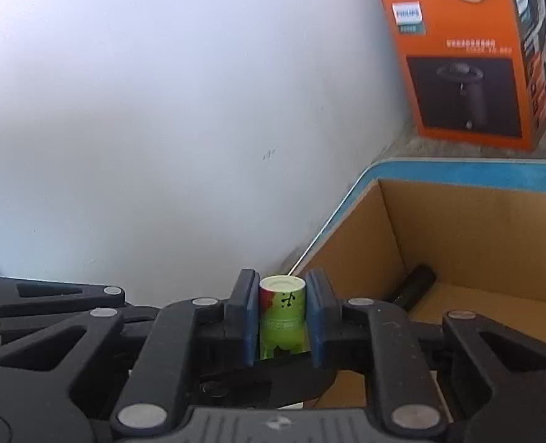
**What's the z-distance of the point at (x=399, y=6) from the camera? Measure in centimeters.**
Depth: 128.3 cm.

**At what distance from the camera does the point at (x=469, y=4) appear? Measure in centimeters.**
The point at (x=469, y=4) sits about 109.3 cm away.

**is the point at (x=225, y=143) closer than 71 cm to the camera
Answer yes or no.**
no

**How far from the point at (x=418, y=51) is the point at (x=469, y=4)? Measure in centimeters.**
They're about 26.8 cm apart.

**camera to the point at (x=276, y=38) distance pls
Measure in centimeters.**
Around 116.1 cm.

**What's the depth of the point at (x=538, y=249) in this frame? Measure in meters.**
The point at (x=538, y=249) sits about 0.338 m away.

